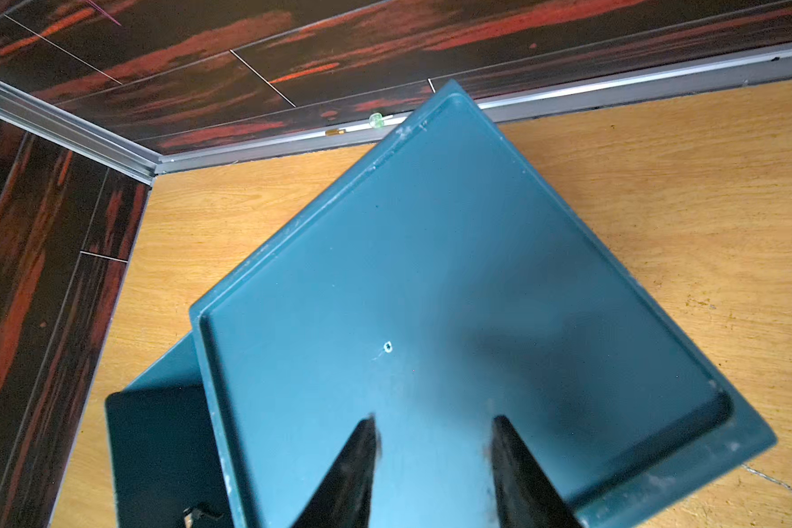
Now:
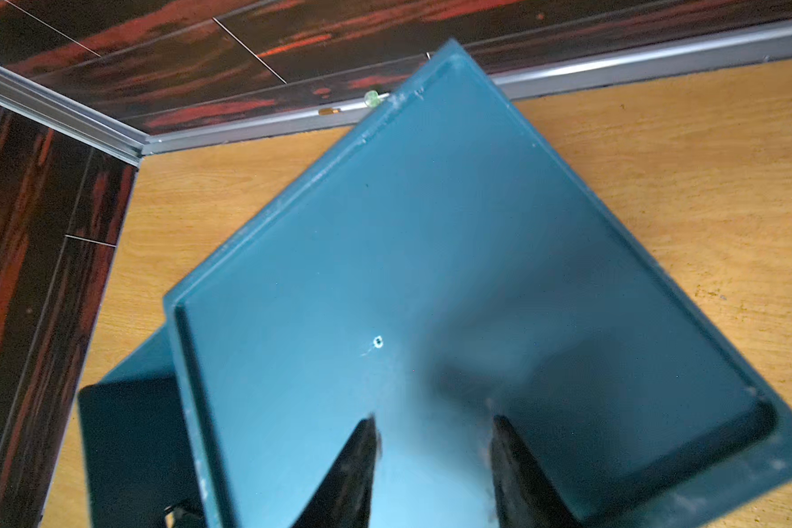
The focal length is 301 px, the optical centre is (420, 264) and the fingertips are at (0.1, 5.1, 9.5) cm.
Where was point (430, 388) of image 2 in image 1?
[433, 388]
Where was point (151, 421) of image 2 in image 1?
[172, 426]
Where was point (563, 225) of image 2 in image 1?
[547, 241]
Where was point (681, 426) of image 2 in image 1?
[654, 415]
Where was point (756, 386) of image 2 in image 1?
[715, 379]
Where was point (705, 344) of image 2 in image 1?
[670, 344]
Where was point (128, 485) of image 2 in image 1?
[151, 486]
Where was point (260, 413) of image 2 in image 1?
[280, 414]
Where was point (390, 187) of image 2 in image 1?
[397, 209]
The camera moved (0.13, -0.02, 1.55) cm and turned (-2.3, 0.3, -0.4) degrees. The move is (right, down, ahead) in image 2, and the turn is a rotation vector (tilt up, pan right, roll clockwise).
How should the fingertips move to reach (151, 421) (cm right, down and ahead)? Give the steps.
In image 1: (172, 426)
Lens distortion: small
Corrected for the turn = (172, 426) rotated by (2.3, -0.3, 0.4) degrees = (173, 410)
Disparity in x = 173 - 151 = 22 px
Pixels from centre = 173 - 420 = -247 px
Depth = (focal length * move right - pixels from centre * move ahead) / disparity = (301 * 0.13 - (-247) * 1.55) / 22 = (39.13 - (-382.85)) / 22 = 421.98 / 22 = 19.2 cm
Right of the camera: about -17.2 cm
Down from the camera: about 9.4 cm
Offset = (right, down, depth) - fingertips = (-17.2, 9.4, 19.2) - (0.1, 5.1, 9.5) = (-17.3, 4.3, 9.7) cm
Between the fingers? no
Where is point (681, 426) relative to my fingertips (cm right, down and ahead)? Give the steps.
In image 1: (654, 415)
Lens distortion: small
Corrected for the turn = (654, 415) rotated by (2.3, -0.3, 0.4) degrees = (646, 401)
Disparity in x = 646 - 681 = -35 px
Pixels from centre = 646 - 420 = 226 px
Depth = (focal length * move right - pixels from centre * move ahead) / disparity = (301 * 0.13 - 226 * 1.55) / (-35) = (39.13 - 350.3) / (-35) = -311.17 / (-35) = 8.9 cm
Right of the camera: about 7.7 cm
Down from the camera: about 4.5 cm
Offset = (right, down, depth) - fingertips = (7.7, 4.5, 8.9) - (0.1, 5.1, 9.5) = (7.6, -0.6, -0.6) cm
Between the fingers? no
